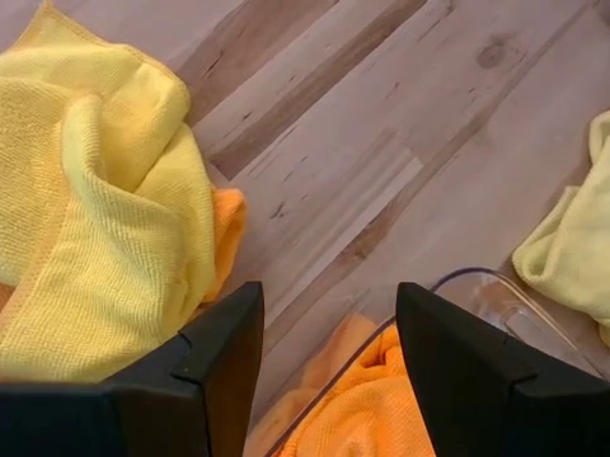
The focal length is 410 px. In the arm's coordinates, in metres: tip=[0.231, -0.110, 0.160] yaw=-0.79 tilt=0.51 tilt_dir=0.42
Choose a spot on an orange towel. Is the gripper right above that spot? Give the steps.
Orange towel: at (364, 423)
Going straight down, the gripper lands at: (264, 291)
Offset right in the picture ≈ 0.047 m
Offset up in the picture ≈ -0.069 m
Picture right, in the arm's axes = (cos(yaw), sin(yaw)) = (cos(-0.79), sin(-0.79)) = (0.704, -0.710)
Picture up, in the arm's axes = (-sin(yaw), cos(yaw)) = (0.710, 0.704)
Move = offset right × picture right + offset up × picture up = 0.047 × (0.704, -0.710) + (-0.069) × (0.710, 0.704) = (-0.016, -0.082) m
New position = tip + move = (0.231, -0.110) + (-0.016, -0.082) = (0.215, -0.192) m
Length of the move = √((-0.016)² + (-0.082)²) = 0.084 m
Lined up (within 0.02 m)? 0.084 ≥ 0.02, so no
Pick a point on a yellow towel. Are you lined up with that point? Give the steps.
Yellow towel: at (604, 258)
Going straight down, the gripper lands at: (264, 291)
Offset right in the picture ≈ 0.235 m
Offset up in the picture ≈ 0.022 m
Picture right, in the arm's axes = (cos(yaw), sin(yaw)) = (cos(-0.79), sin(-0.79)) = (0.704, -0.710)
Picture up, in the arm's axes = (-sin(yaw), cos(yaw)) = (0.710, 0.704)
Move = offset right × picture right + offset up × picture up = 0.235 × (0.704, -0.710) + 0.022 × (0.710, 0.704) = (0.181, -0.151) m
New position = tip + move = (0.231, -0.110) + (0.181, -0.151) = (0.412, -0.261) m
Length of the move = √(0.181² + (-0.151)²) = 0.236 m
Lined up (within 0.02 m)? 0.236 ≥ 0.02, so no
